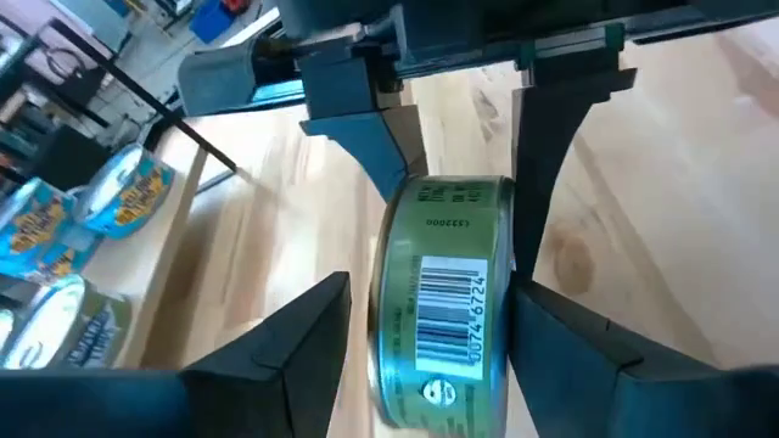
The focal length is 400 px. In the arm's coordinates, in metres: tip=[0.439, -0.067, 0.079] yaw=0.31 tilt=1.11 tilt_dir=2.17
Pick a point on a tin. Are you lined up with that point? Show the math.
Tin: at (444, 298)
Where the gripper would land if lowered straight down: (428, 291)
Error right in the image ≈ 0.010 m
Error up in the image ≈ -0.012 m
Image right, in the arm's axes = (cos(yaw), sin(yaw)) = (cos(0.31), sin(0.31)) = (0.952, 0.305)
Image up, in the arm's axes = (-sin(yaw), cos(yaw)) = (-0.305, 0.952)
Move = error right * image right + error up * image up = 0.010 * (0.952, 0.305) + (-0.012) * (-0.305, 0.952) = (0.013, -0.008) m
New position = tip + move = (0.439, -0.067) + (0.013, -0.008) = (0.452, -0.075) m
Length of the move = sqrt(0.013^2 + (-0.008)^2) = 0.015 m
Lined up (within 0.02 m)? 0.015 < 0.02, so yes
